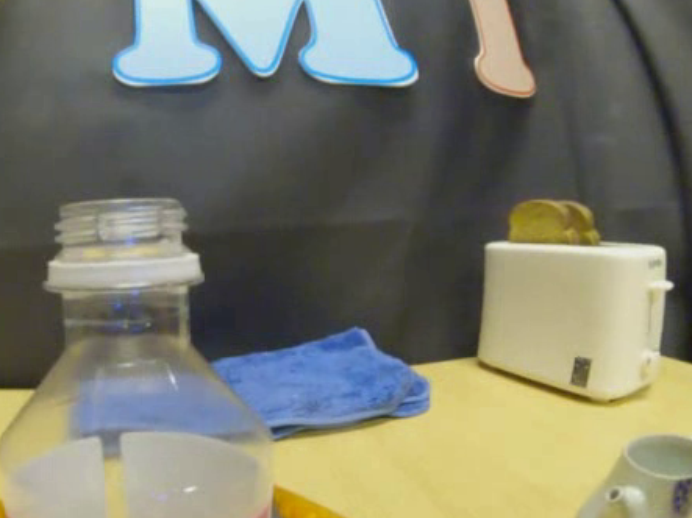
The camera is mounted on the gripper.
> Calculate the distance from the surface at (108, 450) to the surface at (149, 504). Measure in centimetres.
1.4 centimeters
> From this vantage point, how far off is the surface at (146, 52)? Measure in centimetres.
47.9 centimeters
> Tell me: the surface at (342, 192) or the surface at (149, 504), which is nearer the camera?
the surface at (149, 504)
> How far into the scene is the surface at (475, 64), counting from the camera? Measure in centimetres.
66.7 centimeters
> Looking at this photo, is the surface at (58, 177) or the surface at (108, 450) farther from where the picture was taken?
the surface at (58, 177)
